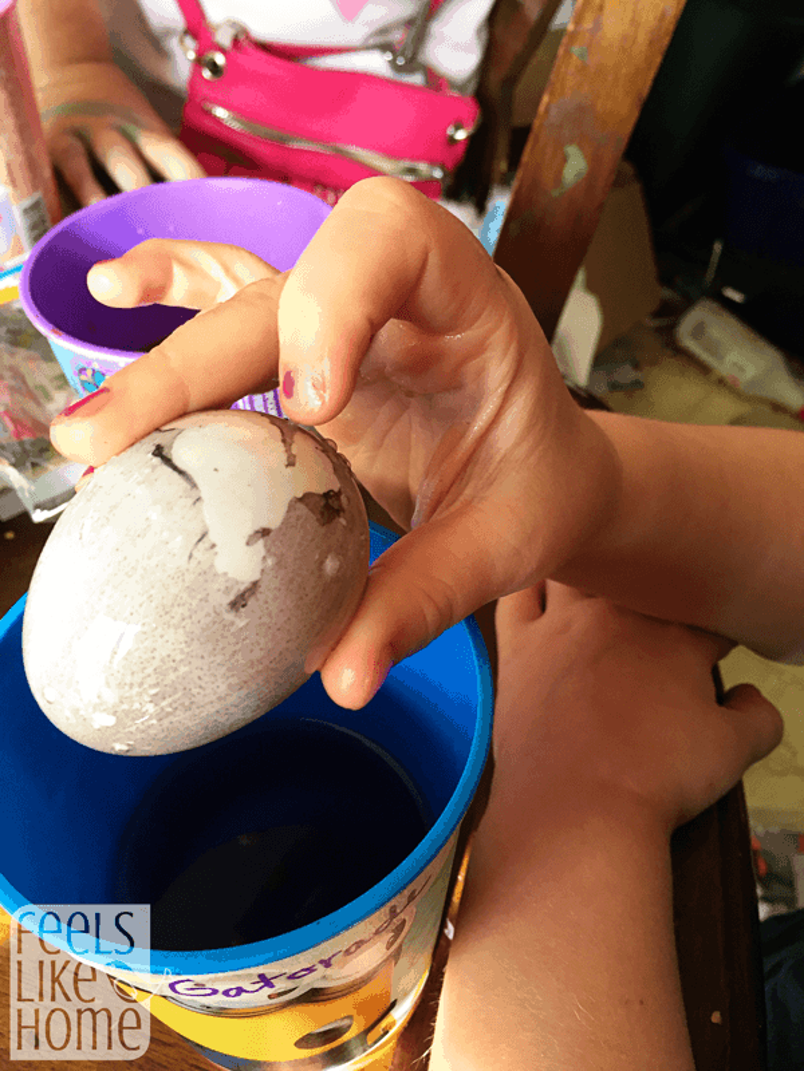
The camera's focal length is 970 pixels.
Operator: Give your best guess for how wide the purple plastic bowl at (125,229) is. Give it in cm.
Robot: about 7.8cm
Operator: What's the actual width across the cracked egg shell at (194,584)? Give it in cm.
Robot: about 4.5cm
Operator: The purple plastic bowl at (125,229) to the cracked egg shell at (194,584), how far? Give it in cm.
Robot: about 14.0cm
